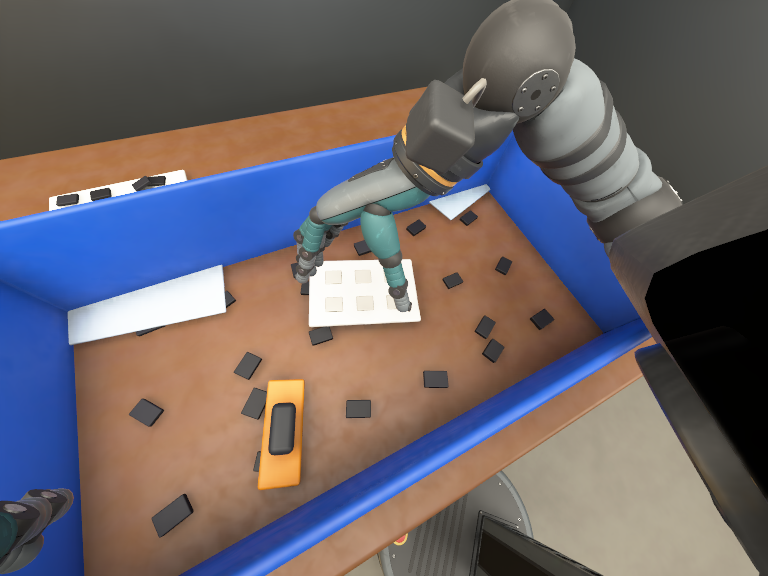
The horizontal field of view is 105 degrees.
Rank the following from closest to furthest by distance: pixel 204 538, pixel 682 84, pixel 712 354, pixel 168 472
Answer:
1. pixel 712 354
2. pixel 204 538
3. pixel 168 472
4. pixel 682 84

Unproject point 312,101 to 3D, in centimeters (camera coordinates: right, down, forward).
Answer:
(-27.9, -72.8, 115.1)

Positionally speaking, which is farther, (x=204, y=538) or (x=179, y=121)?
(x=179, y=121)

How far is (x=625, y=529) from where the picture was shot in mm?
1054

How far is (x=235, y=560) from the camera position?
9.58 inches

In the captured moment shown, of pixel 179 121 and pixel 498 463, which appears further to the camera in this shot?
pixel 179 121

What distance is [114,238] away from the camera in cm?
37.0

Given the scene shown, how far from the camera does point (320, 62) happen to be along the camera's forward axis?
1049mm

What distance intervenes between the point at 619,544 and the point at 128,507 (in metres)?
1.464

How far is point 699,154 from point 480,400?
1.386 meters

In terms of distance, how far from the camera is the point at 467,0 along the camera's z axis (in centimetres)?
109.3

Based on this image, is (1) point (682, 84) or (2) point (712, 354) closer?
(2) point (712, 354)

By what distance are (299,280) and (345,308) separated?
0.522 ft

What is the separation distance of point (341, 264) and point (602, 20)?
160.6cm

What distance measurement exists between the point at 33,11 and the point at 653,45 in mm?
1899

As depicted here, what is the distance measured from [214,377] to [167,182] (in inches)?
15.61

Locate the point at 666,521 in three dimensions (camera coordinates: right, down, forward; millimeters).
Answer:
(1035, 855, 1080)

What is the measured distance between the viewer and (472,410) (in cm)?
41.2

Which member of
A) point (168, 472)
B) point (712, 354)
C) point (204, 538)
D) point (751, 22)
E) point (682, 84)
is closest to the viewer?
point (712, 354)

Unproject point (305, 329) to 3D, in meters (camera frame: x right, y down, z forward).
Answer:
(-0.125, 0.066, 0.468)

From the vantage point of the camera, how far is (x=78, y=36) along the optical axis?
2.473 ft

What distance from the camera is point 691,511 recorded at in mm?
1104

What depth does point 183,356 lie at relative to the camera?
0.430 metres
